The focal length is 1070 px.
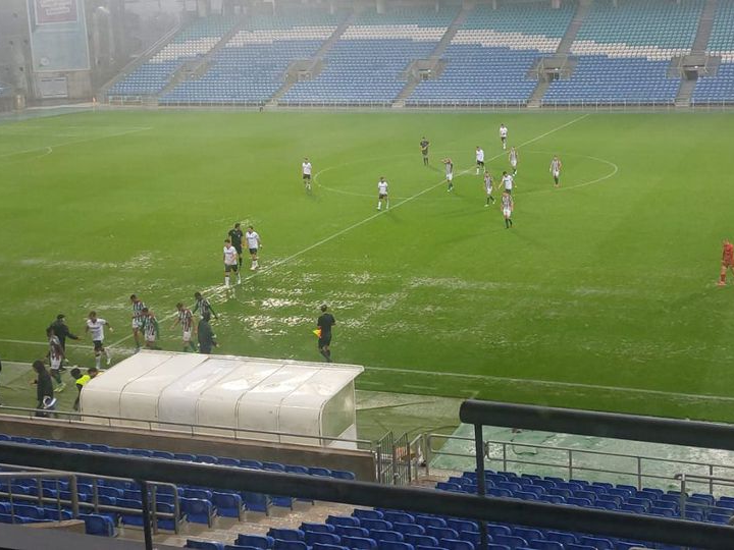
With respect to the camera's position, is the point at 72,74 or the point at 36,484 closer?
the point at 36,484

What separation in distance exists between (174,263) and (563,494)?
18206mm

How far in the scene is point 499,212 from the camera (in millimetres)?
33660

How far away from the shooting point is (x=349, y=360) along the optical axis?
21.3 m

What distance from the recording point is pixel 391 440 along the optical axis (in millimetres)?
15016

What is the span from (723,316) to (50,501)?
15.8 metres

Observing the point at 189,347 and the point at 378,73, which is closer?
the point at 189,347

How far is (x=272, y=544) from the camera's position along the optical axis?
9.34m

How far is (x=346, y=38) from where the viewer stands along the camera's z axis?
7893cm

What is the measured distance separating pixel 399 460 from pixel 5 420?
243 inches

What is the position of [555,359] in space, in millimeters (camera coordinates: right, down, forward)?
(3610, 1615, 20734)

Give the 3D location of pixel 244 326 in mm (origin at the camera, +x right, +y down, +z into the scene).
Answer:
(-2706, 1134, 23590)

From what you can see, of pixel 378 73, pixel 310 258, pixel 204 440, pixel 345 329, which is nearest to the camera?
pixel 204 440

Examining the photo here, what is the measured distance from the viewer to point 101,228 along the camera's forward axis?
33.5 m

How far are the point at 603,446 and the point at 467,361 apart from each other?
4.63 m

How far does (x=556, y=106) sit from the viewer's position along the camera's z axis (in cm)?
6208

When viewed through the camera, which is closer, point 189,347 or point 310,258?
point 189,347

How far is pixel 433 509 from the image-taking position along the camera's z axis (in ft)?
10.0

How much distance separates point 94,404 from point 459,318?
30.4ft

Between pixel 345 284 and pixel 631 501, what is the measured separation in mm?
14569

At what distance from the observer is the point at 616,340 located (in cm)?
2157

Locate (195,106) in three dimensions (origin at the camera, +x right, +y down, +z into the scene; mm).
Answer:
(-11547, -11343, 71892)

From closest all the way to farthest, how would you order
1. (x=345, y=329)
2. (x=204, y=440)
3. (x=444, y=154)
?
(x=204, y=440)
(x=345, y=329)
(x=444, y=154)
